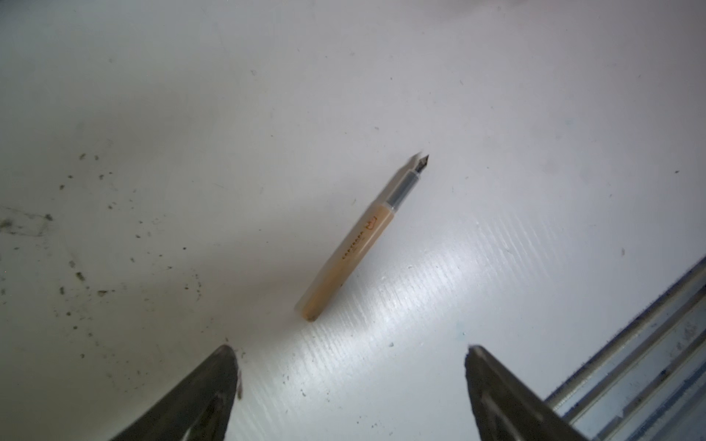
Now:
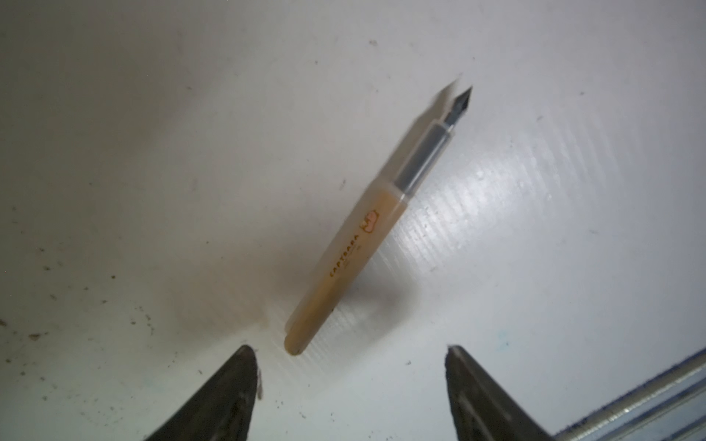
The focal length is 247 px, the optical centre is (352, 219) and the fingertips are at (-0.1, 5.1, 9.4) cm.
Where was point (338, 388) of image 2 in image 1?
[335, 364]
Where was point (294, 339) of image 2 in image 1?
[312, 305]
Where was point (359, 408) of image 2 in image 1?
[351, 387]
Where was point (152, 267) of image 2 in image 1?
[216, 243]
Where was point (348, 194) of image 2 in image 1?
[357, 208]
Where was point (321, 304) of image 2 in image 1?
[335, 279]
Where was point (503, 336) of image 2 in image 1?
[460, 327]
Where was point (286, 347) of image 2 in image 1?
[304, 312]
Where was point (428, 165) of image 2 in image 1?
[406, 193]
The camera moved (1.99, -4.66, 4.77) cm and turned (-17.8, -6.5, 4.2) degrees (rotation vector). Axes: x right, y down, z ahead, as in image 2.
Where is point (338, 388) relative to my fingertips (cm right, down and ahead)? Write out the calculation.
In image 1: (335, 364)
Lens distortion: small
Without the rotation = (335, 364) rotated by (17.8, 6.5, -4.2) degrees = (370, 274)
Parallax in y = 274 - 388 = -114 px
Pixels from centre = 274 - 219 = 55 px
Depth = (focal length * move down - pixels from centre * move ahead) / parallax = (247 * (-4.66) - 55 * 4.77) / (-114) = (-1151.02 - 262.35) / (-114) = -1413.37 / (-114) = 12.4 cm
Right of the camera ~ -0.7 cm
Down from the camera ~ 7.9 cm
Offset = (right, down, depth) - fingertips = (-0.7, 7.9, 12.4) - (-0.1, 5.1, 9.4) = (-0.6, 2.8, 3.0) cm
Would closing now pinch that exact spot? no
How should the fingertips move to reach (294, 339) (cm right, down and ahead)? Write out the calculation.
In image 1: (312, 305)
Lens distortion: small
Without the rotation = (312, 305) rotated by (17.8, 6.5, -4.2) degrees = (345, 226)
Parallax in y = 226 - 339 = -113 px
Pixels from centre = 226 - 219 = 7 px
Depth = (focal length * move down - pixels from centre * move ahead) / parallax = (247 * (-4.66) - 7 * 4.77) / (-113) = (-1151.02 - 33.39) / (-113) = -1184.41 / (-113) = 10.5 cm
Right of the camera ~ -2.5 cm
Down from the camera ~ 4.7 cm
Offset = (right, down, depth) - fingertips = (-2.5, 4.7, 10.5) - (-0.1, 5.1, 9.4) = (-2.4, -0.4, 1.1) cm
Would closing now pinch that exact spot? maybe
